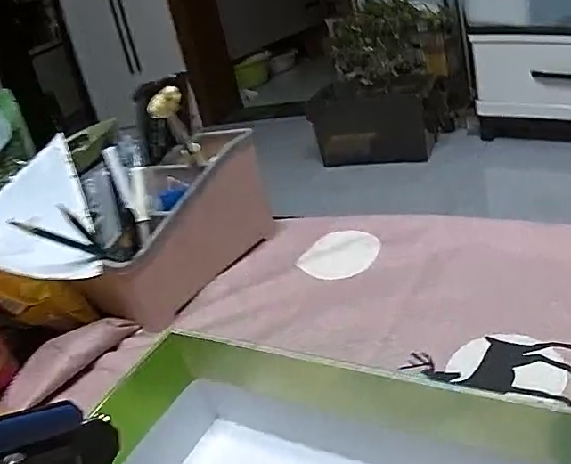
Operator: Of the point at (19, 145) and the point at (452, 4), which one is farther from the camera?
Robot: the point at (452, 4)
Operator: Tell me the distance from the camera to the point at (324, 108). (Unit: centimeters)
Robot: about 175 cm
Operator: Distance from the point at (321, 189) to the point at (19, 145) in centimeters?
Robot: about 118 cm
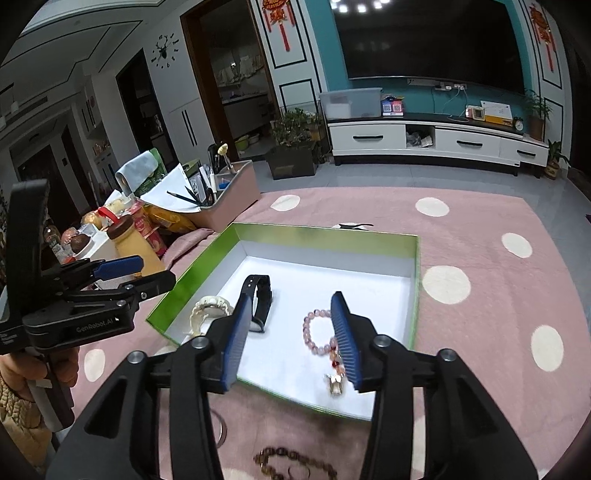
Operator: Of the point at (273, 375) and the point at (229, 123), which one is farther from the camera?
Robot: the point at (229, 123)
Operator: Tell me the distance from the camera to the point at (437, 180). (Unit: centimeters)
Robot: about 135 cm
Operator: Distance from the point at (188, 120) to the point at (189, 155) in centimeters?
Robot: about 51 cm
